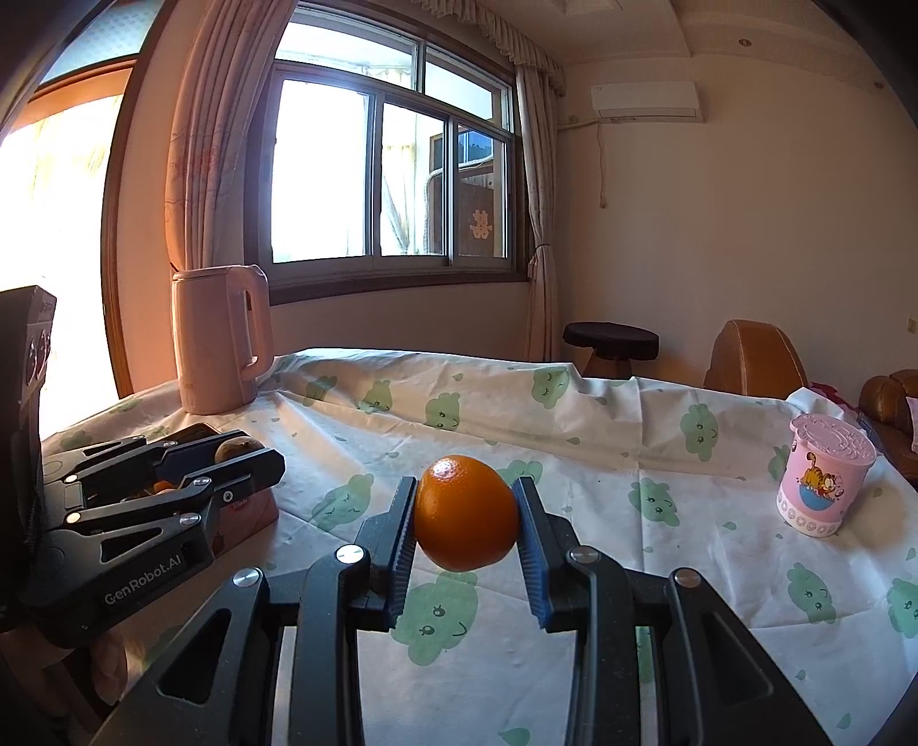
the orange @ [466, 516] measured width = 31 mm
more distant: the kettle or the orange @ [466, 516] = The kettle
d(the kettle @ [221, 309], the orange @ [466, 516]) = 490 mm
